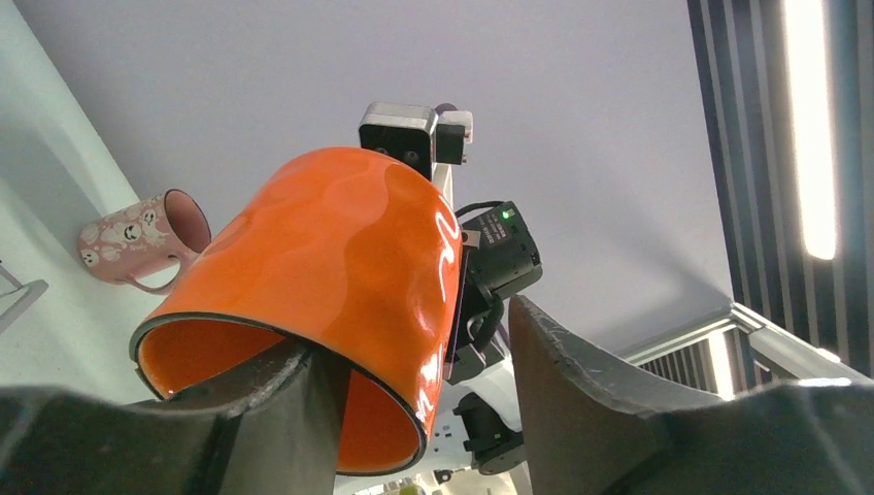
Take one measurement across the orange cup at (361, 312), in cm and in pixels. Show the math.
True size ≈ 7.0 cm
Endpoints: (208, 248), (446, 349)
Size in the image = √((446 - 208)² + (349 - 248)²) = 259 px
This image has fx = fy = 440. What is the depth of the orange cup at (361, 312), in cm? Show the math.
Depth = focal length × true size / size in the image = 440 × 7.0 / 259 = 11.9 cm
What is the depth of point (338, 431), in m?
0.103
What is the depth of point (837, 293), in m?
2.228
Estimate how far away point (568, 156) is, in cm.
78.6
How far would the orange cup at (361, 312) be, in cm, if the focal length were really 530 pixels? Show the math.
Depth = focal length × true size / size in the image = 530 × 7.0 / 259 = 14.3 cm
